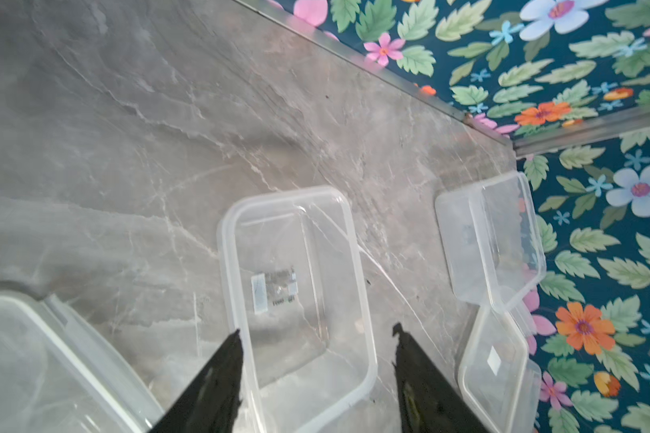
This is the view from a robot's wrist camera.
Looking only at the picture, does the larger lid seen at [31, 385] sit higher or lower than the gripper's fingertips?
Lower.
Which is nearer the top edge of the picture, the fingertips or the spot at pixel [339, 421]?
The fingertips.
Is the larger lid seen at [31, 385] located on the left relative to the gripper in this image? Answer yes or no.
yes
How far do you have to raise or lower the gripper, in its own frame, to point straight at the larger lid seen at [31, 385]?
Down: 0.097 m.
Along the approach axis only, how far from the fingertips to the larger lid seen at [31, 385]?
Approx. 0.042 m.
